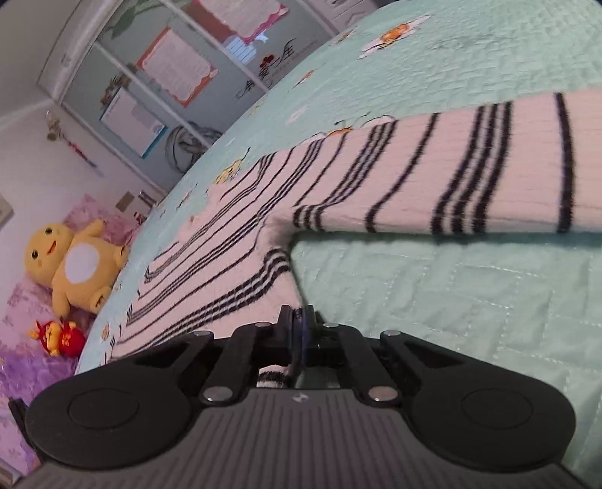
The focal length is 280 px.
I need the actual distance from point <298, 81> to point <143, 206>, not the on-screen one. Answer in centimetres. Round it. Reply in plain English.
Close to 187 cm.
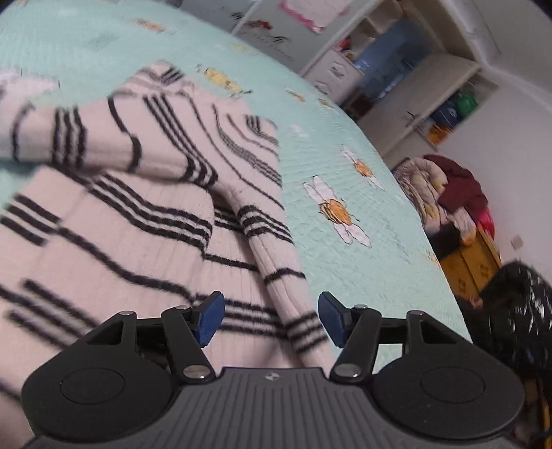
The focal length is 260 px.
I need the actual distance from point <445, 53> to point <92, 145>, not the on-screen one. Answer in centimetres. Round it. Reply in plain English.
Close to 340 cm.
